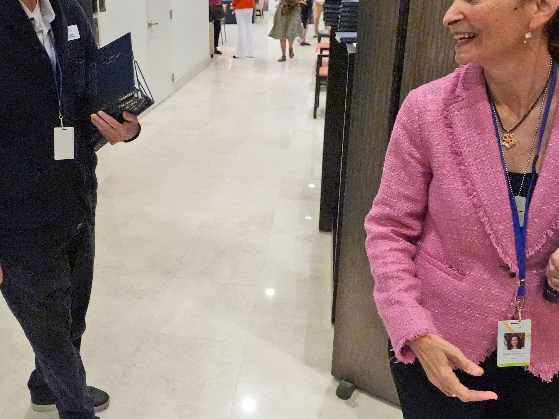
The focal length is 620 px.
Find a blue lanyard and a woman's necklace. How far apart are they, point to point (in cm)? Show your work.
Blue lanyard: pixel (528, 196), depth ≈ 105.4 cm
Woman's necklace: pixel (508, 133), depth ≈ 109.0 cm
Gap across the image ≈ 10.9 cm
Depth gap = 109.0 - 105.4 = 3.6 cm
Total distance = sqrt(gap across the image^2 + depth gap^2) = sqrt(10.9^2 + 3.6^2) = 11.5 cm
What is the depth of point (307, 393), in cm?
198.6
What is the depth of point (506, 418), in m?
1.150
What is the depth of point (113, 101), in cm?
151.8
